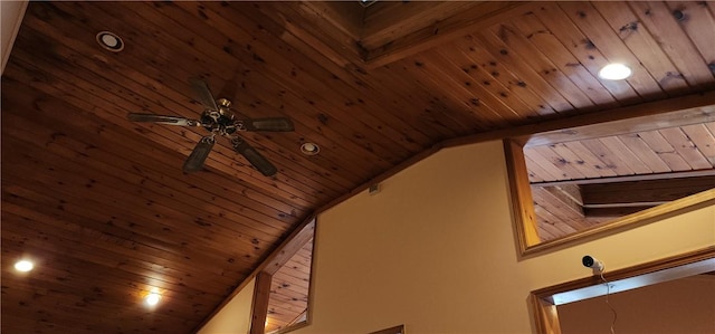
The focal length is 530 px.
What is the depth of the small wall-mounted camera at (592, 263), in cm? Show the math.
Edges: (582, 257), (602, 271)
Real size ≈ 14.5 cm
Size in the image = √((602 - 582)² + (271 - 257)²) = 24 px
Distance = focal length · real size / size in the image = 530 · 14.5 / 24 = 320.2 cm
